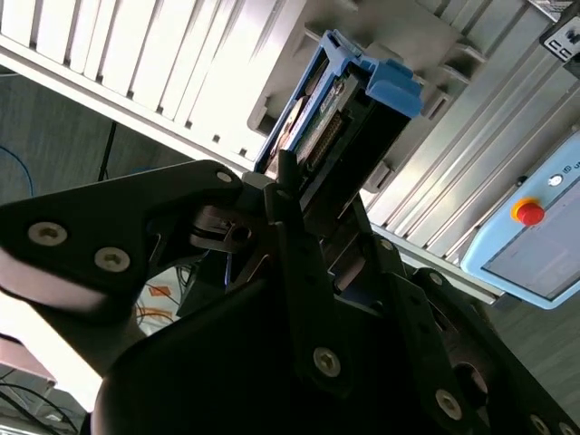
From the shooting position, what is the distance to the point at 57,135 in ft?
4.405

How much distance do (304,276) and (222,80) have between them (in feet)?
1.336

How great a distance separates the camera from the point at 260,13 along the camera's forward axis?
1.317 feet

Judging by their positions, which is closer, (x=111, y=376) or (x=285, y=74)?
(x=111, y=376)

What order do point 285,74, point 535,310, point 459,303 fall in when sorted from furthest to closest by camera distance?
point 535,310 > point 285,74 > point 459,303

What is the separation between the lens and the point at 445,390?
7.3 centimetres

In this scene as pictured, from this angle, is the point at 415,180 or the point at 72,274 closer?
the point at 72,274

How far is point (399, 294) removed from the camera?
0.095 m

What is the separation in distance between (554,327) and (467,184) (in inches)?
73.99

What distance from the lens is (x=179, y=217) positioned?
0.098m

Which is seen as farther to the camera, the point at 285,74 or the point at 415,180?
the point at 415,180

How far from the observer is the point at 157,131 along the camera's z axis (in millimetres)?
474

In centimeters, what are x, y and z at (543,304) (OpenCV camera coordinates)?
(41.7, 14.5, 58.3)

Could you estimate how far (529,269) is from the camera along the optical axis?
0.545m

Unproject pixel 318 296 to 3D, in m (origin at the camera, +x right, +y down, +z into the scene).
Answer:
(0.007, 0.019, 0.082)

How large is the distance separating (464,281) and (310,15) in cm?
47.1

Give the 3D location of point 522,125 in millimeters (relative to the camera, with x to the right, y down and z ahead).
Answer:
(302, -117, 460)

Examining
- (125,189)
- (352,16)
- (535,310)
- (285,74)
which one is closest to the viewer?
(125,189)

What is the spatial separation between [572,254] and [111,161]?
1424 mm

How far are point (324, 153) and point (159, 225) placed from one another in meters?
0.068

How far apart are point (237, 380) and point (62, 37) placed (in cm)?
50.0

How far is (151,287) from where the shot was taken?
1.534 m

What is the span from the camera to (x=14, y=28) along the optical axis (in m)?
0.414
